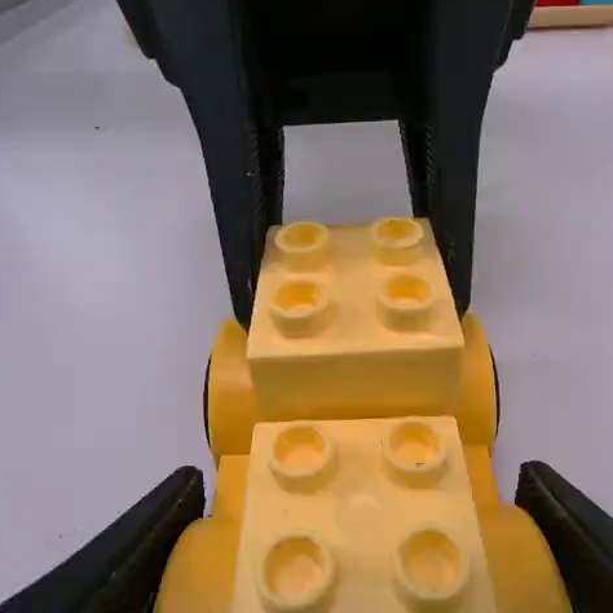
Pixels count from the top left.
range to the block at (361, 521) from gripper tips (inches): 1.2
